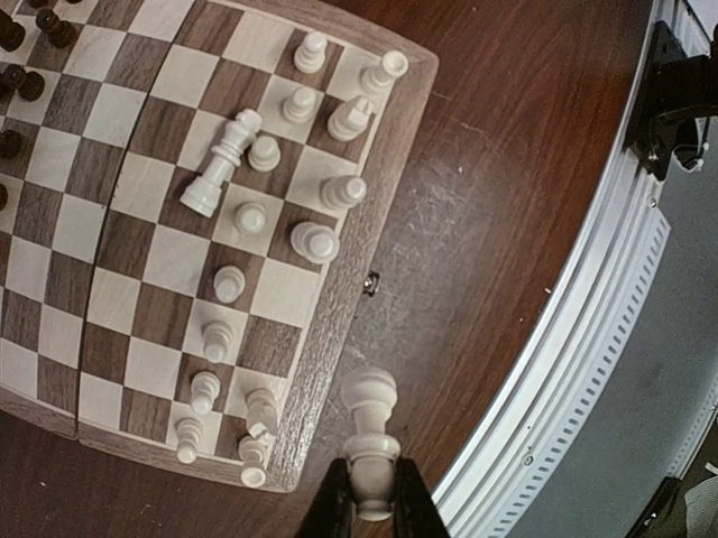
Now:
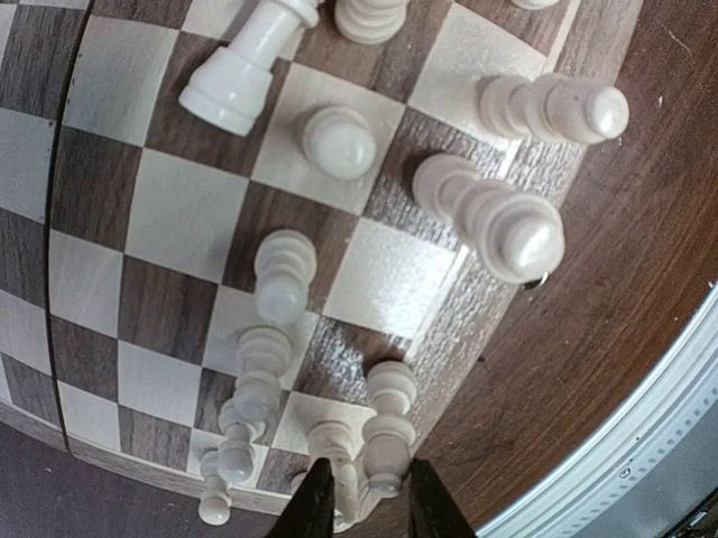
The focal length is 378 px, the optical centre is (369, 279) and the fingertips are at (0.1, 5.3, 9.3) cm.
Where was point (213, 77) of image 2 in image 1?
[195, 190]
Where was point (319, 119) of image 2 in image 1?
[242, 209]
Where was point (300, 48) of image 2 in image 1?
[233, 175]
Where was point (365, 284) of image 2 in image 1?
[272, 295]
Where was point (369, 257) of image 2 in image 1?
[273, 279]
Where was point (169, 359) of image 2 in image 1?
[162, 347]
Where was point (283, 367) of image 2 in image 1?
[229, 346]
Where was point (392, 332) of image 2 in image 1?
[290, 323]
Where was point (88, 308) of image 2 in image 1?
[113, 316]
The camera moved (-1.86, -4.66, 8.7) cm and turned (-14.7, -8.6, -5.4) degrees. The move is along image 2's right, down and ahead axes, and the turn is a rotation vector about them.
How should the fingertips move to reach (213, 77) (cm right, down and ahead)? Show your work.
Match in image 1: (195, 190)
Lens distortion: too large to triangulate
Depth ≈ 6.3 cm
Right of the camera ≈ -3.1 cm
Down from the camera ≈ -4.0 cm
From the fingertips = (right, down, depth) − fingertips = (-3.1, -4.0, 6.3) − (0.1, 5.3, 9.3) = (-3.2, -9.3, -3.0) cm
Between the fingers? no
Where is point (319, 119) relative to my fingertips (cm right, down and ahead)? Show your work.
Match in image 1: (242, 209)
Lens distortion: small
With the camera's turn undone = (242, 209) rotated by (14.7, 8.6, 5.4) degrees = (307, 96)
Parallax in y = 96 − 119 = -23 px
Pixels from centre = 96 − 279 = -183 px
Depth = (focal length × move down − pixels from centre × move ahead) ÷ parallax = (378 × (-4.66) − (-183) × 8.7) ÷ (-23) = (-1761.48 − (-1592.1)) ÷ (-23) = -169.38 ÷ (-23) = 7.4 cm
Right of the camera ≈ -1.0 cm
Down from the camera ≈ -3.4 cm
From the fingertips = (right, down, depth) − fingertips = (-1.0, -3.4, 7.4) − (0.1, 5.3, 9.3) = (-1.1, -8.7, -1.9) cm
Between the fingers? no
